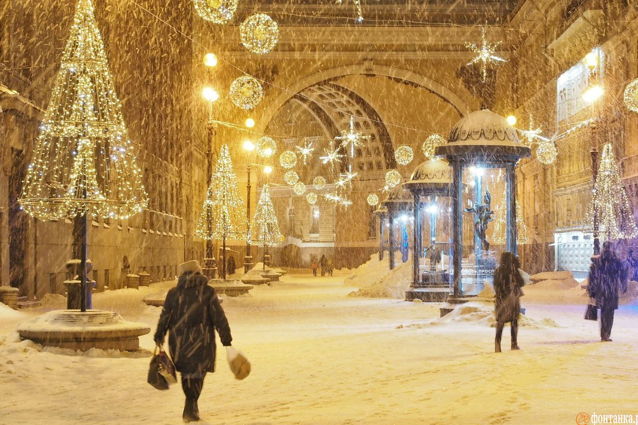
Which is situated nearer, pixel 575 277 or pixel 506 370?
pixel 506 370

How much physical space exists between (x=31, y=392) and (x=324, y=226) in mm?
62901

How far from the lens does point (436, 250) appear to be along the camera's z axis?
108 feet

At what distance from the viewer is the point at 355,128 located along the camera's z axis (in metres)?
59.2

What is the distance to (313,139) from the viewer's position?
236ft

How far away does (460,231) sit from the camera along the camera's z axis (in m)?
19.1

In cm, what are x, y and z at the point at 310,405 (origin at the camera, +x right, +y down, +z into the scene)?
(-8, 187, 830)

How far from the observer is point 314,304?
82.3 feet

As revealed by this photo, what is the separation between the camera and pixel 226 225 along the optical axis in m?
27.1

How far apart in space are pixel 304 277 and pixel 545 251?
17.5 metres

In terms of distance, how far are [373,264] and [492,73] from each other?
12.6 meters

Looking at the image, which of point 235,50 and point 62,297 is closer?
point 62,297

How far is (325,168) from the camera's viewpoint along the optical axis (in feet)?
233

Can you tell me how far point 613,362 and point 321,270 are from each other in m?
49.0

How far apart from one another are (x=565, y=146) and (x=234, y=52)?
17.4 meters

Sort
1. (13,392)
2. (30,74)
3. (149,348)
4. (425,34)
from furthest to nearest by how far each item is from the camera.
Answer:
(425,34), (30,74), (149,348), (13,392)

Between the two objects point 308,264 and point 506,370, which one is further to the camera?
point 308,264

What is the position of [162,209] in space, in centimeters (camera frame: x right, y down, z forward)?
(-700, -15, 3836)

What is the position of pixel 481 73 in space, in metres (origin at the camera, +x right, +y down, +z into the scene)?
(8.47, -7.23, 44.61)

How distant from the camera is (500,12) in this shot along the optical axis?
43728 millimetres

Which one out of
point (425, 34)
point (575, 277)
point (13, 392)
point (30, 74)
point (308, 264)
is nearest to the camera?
point (13, 392)

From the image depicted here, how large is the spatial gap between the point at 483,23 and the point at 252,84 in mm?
20110

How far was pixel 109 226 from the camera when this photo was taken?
28374 mm
